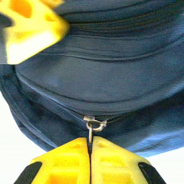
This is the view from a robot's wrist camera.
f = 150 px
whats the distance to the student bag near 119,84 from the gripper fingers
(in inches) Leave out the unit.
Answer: 1.7
